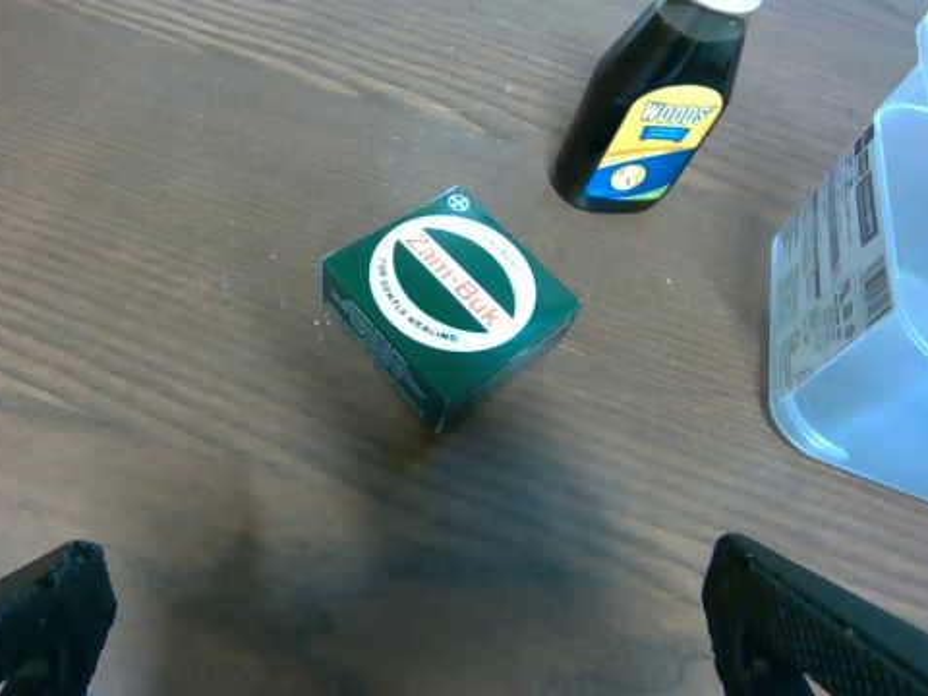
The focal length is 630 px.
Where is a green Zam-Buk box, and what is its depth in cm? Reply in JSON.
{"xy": [455, 308], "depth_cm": 20.4}
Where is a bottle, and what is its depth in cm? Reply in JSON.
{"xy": [656, 95], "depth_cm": 22.1}
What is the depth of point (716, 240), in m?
0.271
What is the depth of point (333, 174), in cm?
26.3
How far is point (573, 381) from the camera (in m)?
0.226
